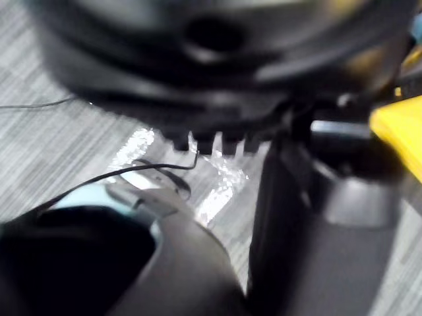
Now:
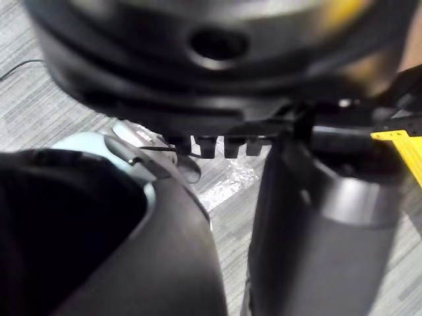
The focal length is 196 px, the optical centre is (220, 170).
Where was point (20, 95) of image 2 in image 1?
out of view
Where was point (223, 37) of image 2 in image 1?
moved
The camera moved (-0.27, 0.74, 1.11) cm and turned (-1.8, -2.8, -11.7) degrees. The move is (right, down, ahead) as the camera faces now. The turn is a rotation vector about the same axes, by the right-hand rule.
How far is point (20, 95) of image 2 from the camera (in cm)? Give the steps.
In image 1: out of view, so can't triangulate
Depth by eye ≈ 60.2 cm
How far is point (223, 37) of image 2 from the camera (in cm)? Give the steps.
In image 1: it moved, so can't triangulate
Depth by eye ≈ 4.1 cm
